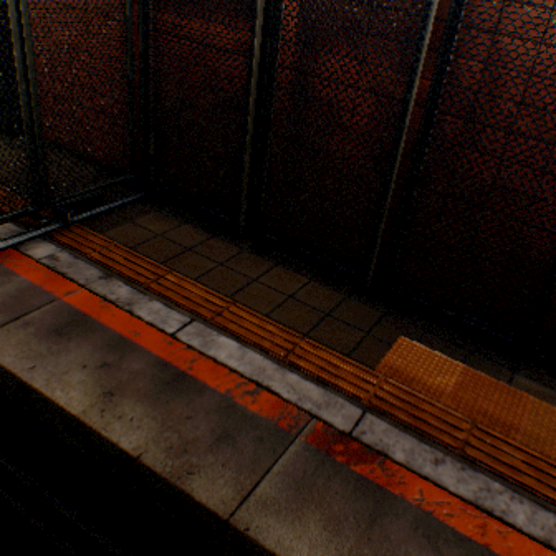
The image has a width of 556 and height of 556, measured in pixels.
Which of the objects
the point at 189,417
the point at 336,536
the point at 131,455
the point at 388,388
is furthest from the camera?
the point at 388,388

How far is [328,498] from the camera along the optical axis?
2.75m

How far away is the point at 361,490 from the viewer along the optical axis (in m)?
2.81

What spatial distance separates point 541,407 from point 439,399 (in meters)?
0.71

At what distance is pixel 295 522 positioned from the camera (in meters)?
2.63

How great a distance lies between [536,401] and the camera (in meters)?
3.48

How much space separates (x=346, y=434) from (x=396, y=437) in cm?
30

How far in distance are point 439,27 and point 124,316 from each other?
291 centimetres

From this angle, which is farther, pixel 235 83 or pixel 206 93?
pixel 206 93

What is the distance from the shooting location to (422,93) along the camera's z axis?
3.63 meters

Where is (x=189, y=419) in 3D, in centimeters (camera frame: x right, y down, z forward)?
(-49, 81, 310)

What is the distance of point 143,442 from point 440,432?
1723 millimetres

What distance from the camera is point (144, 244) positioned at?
4.64 m

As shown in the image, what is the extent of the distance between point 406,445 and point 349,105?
2.48m

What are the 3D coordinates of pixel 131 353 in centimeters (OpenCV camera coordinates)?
(-93, 49, 351)

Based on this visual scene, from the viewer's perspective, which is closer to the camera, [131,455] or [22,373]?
[131,455]

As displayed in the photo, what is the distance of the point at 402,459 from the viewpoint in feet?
9.79

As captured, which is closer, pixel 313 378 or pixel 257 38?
pixel 313 378

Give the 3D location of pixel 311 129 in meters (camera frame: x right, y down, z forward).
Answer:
(0.27, -1.11, 3.94)

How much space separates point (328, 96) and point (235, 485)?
263 cm

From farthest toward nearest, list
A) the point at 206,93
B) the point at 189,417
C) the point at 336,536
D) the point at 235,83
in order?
the point at 206,93 > the point at 235,83 > the point at 189,417 > the point at 336,536

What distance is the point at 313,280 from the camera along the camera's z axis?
4448 millimetres

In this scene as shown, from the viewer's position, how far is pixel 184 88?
15.8 ft
